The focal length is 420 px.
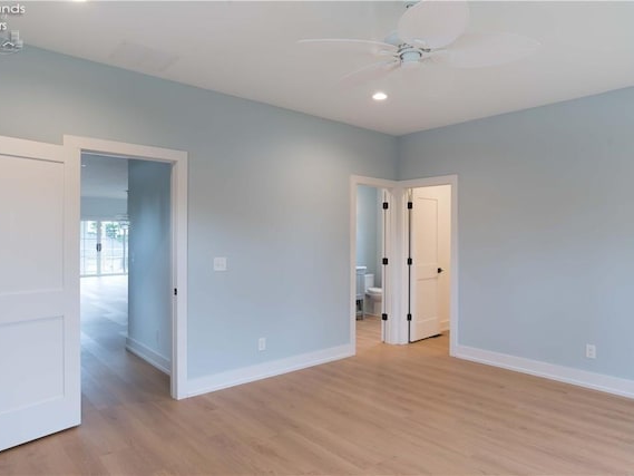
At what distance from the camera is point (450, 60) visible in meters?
2.30

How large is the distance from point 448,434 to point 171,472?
186 centimetres

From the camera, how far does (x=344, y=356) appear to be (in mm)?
4868

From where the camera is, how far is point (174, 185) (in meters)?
3.61

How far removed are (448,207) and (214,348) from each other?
12.8ft

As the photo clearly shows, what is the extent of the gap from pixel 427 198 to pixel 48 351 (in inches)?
182

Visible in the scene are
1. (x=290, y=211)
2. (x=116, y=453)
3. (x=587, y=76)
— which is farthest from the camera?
(x=290, y=211)

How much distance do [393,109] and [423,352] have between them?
2.89m

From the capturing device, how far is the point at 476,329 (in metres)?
4.72

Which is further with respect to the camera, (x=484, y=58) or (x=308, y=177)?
(x=308, y=177)

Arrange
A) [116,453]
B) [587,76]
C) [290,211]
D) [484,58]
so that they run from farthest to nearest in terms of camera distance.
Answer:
[290,211] > [587,76] > [116,453] > [484,58]

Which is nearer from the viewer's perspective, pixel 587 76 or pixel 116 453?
pixel 116 453

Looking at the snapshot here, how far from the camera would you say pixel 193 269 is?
3.68m

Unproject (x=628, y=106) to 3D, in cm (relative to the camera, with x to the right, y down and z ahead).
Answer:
(275, -116, 364)

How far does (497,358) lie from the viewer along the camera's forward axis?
14.8 ft

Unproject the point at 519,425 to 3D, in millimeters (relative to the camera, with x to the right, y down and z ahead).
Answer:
(1509, 1392, 3081)

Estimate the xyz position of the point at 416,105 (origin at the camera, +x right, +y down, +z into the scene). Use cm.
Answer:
(99, -133, 416)

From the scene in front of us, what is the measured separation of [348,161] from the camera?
494 cm

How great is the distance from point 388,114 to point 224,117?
1.75 metres

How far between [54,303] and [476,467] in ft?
9.76

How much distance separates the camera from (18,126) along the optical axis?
2843 mm

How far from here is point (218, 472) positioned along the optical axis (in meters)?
2.49

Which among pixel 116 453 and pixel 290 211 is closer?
pixel 116 453
